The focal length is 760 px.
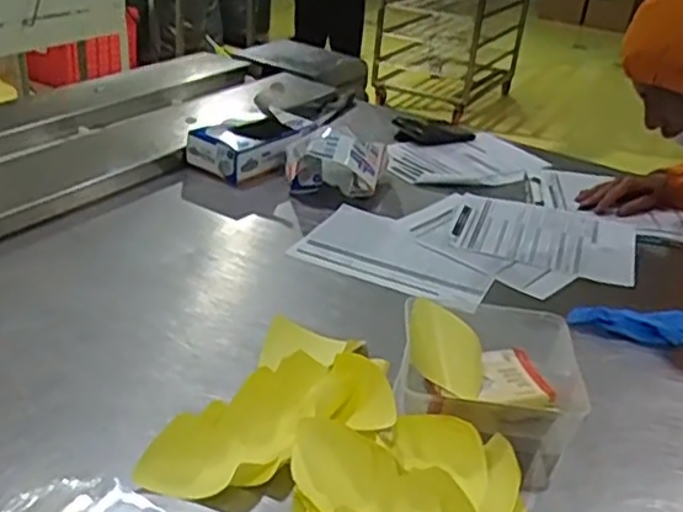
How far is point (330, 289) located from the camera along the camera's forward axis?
106.8cm

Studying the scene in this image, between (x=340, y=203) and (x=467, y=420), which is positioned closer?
(x=467, y=420)

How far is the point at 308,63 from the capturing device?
1875 mm

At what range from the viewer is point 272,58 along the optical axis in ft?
6.226

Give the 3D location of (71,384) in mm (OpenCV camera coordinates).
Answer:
(-294, 140, 816)

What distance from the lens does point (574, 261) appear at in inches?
45.83

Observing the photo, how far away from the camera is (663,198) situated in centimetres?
128.3

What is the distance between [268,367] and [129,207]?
0.518m

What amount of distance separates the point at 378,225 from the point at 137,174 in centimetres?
44.0

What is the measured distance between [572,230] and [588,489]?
57.2 cm

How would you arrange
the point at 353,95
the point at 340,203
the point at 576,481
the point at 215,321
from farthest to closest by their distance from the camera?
the point at 353,95, the point at 340,203, the point at 215,321, the point at 576,481

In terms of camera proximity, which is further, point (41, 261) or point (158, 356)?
point (41, 261)

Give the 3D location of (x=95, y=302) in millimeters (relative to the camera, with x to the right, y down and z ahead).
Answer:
(-309, 58, 943)

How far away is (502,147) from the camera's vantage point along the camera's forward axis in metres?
1.509

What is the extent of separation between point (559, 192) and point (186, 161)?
0.672 m

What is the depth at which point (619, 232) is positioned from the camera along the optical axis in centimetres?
124.6

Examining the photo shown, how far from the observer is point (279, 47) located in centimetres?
195.7

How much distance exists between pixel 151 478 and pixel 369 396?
227 mm

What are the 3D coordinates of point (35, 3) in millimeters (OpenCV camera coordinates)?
(-1011, -833, 2510)

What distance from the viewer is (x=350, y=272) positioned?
110.4 cm

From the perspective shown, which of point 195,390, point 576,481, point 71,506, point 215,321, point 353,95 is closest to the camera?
point 71,506

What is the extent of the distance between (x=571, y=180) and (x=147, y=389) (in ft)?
2.914

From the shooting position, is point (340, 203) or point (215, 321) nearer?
point (215, 321)
